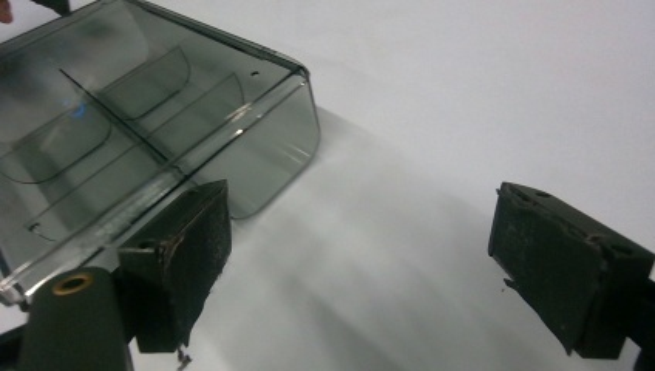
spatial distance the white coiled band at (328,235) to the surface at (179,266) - not in frame
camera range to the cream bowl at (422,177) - cream bowl not found
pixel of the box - (141,116)
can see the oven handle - NO
